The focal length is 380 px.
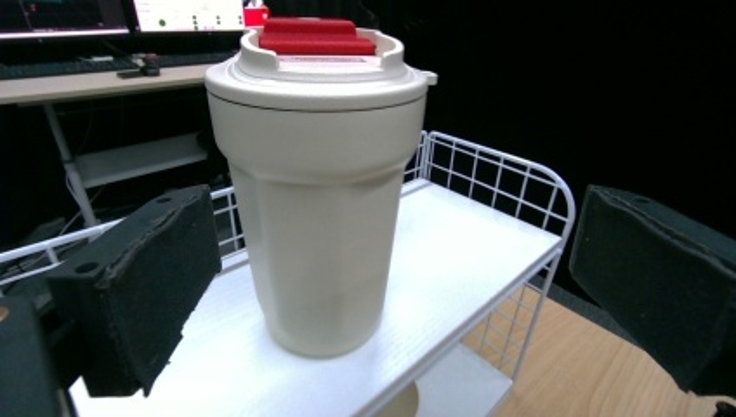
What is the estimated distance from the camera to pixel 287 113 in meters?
0.123

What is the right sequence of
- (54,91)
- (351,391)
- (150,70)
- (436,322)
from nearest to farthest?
(351,391) → (436,322) → (54,91) → (150,70)

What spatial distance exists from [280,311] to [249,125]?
0.093m

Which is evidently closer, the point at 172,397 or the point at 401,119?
the point at 401,119

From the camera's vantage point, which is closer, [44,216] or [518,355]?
[518,355]

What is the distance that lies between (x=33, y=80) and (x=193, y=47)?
0.672 meters

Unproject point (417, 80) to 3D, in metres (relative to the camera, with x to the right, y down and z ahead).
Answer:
(0.018, -0.048, 0.142)

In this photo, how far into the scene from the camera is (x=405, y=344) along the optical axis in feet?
0.674

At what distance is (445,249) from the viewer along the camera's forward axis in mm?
283

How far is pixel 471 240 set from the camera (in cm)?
29.3

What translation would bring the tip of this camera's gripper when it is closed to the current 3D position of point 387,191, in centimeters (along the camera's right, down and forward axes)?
(-0.2, -0.9, 4.7)

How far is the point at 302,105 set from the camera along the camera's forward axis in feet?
0.398

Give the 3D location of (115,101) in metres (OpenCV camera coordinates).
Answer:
(-1.147, -0.486, 1.695)

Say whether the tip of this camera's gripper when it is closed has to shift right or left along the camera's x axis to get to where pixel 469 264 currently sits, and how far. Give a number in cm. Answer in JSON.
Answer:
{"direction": "right", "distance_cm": 6.2}

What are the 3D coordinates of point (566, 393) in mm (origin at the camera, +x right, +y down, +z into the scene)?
(218, 203, 411)

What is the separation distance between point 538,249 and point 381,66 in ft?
0.706

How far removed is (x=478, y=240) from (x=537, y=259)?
0.044m

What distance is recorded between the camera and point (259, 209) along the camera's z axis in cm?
15.3

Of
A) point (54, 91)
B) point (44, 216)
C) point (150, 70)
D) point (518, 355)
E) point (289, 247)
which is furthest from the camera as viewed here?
point (44, 216)

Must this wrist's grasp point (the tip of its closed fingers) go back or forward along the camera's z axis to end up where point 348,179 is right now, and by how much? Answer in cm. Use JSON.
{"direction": "forward", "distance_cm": 2.8}

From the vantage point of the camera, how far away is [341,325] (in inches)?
7.22

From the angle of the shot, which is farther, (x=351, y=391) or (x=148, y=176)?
(x=148, y=176)

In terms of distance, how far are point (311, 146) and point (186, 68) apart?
5.551 feet

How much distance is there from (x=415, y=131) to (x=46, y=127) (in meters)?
2.034

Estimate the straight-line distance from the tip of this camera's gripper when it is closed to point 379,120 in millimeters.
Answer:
38

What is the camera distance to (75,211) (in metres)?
1.791

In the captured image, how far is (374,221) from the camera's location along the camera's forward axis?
0.525 feet
